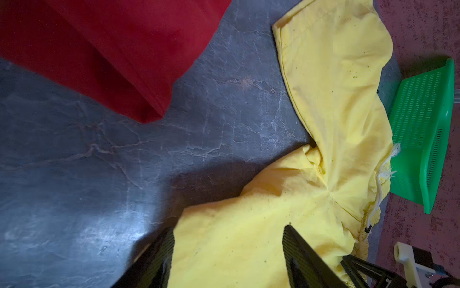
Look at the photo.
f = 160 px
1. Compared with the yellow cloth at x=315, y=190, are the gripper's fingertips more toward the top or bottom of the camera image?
The gripper's fingertips are nearer the bottom of the camera image than the yellow cloth at x=315, y=190.
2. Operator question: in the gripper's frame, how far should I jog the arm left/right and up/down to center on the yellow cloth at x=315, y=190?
Move the gripper 130 millimeters to the right and 76 millimeters down.
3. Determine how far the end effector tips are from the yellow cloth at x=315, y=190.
192 millimeters from the fingertips.
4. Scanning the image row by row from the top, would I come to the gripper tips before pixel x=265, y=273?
Yes.
